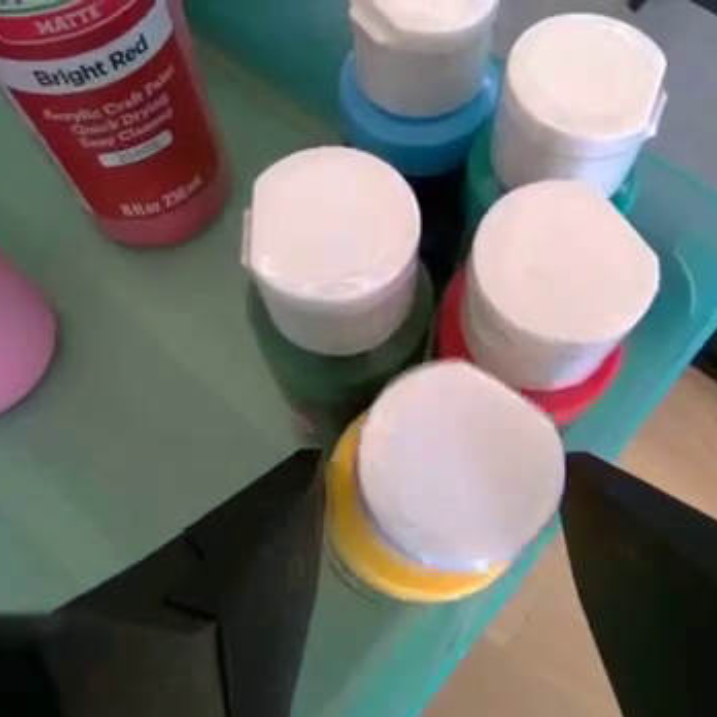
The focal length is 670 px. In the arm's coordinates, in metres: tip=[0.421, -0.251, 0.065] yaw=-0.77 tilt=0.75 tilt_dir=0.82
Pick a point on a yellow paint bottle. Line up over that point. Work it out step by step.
Yellow paint bottle: pixel (446, 462)
Spot straight below the gripper: (451, 480)
Gap right in the picture ≈ -0.003 m
Gap up in the picture ≈ -0.004 m
Picture right, in the arm's axes = (cos(yaw), sin(yaw)) = (cos(-0.77), sin(-0.77)) = (0.718, -0.696)
Picture up, in the arm's axes = (-sin(yaw), cos(yaw)) = (0.696, 0.718)
Move = gap right × picture right + gap up × picture up = -0.003 × (0.718, -0.696) + (-0.004) × (0.696, 0.718) = (-0.005, -0.001) m
New position = tip + move = (0.421, -0.251) + (-0.005, -0.001) = (0.416, -0.252) m
Distance to move = √((-0.005)² + (-0.001)²) = 0.005 m
Lined up before the move (within 0.02 m)? 0.005 < 0.02, so yes
